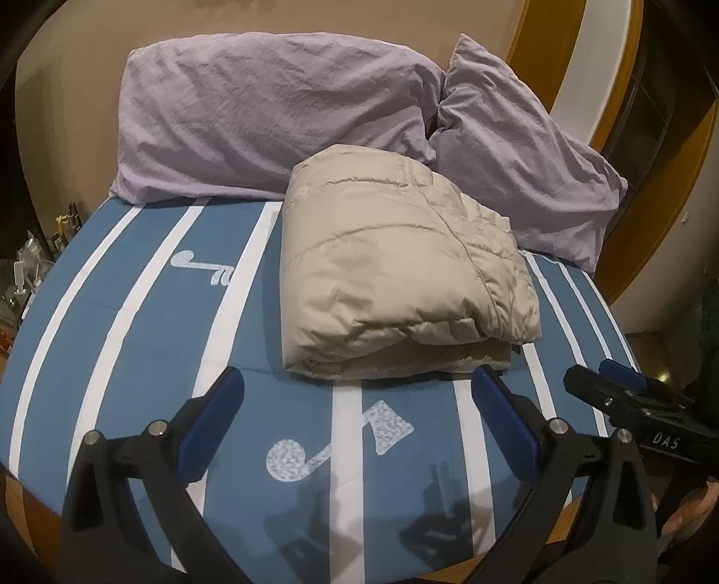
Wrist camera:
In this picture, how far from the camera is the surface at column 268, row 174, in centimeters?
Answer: 41.4 cm, roughly.
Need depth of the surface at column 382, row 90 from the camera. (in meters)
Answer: Somewhere near 0.363 m.
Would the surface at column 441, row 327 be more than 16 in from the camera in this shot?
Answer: no
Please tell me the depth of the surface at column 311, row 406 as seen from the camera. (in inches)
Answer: I'd say 9.4 in.
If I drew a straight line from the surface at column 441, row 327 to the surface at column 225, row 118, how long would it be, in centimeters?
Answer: It's about 43.0 cm.
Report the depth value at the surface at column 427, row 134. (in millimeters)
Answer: Roughly 487 mm.
